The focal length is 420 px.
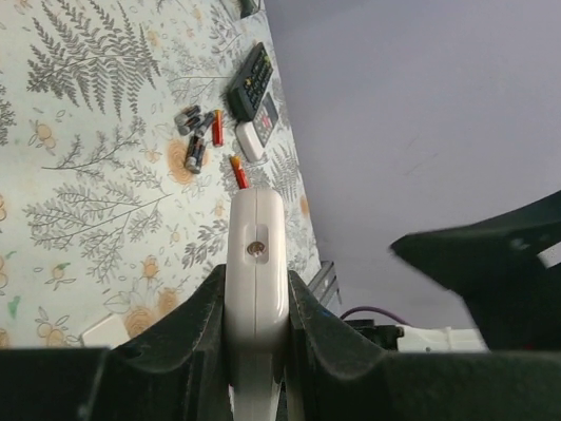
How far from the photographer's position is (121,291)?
1.004 ft

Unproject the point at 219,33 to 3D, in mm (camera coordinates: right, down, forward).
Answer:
(-79, -229, 539)

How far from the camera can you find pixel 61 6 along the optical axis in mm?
299

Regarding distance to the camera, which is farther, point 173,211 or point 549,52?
point 549,52

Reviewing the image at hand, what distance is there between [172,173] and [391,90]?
0.478 metres

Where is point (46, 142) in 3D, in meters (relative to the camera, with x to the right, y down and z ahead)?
(-0.155, -0.045, 0.267)

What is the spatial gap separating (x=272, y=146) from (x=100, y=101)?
350 mm

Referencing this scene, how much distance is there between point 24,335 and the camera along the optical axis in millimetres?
230

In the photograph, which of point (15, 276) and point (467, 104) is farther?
point (467, 104)

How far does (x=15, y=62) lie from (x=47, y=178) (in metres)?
0.075

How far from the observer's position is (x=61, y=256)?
26.2cm

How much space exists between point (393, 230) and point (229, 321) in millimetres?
715

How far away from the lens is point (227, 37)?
1.829ft

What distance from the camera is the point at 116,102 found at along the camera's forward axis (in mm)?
337

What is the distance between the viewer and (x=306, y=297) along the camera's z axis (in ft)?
0.364

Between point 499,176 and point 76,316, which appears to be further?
point 499,176

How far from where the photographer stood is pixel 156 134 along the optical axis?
0.379 metres
